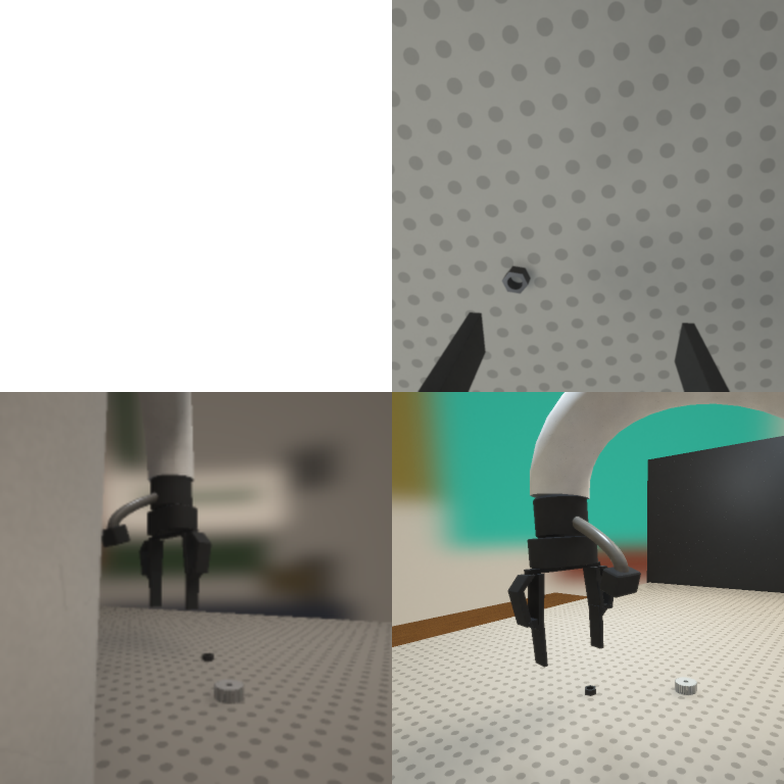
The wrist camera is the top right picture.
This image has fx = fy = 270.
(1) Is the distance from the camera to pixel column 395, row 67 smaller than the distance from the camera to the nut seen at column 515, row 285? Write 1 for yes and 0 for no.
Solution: 1
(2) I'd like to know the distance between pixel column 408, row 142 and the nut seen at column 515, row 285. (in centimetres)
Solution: 11.8cm
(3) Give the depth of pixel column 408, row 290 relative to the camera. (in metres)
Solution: 0.202m
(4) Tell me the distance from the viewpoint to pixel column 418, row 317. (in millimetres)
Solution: 209mm
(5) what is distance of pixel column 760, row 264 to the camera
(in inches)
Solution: 7.3in
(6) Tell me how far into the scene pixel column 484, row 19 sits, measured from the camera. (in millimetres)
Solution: 148mm
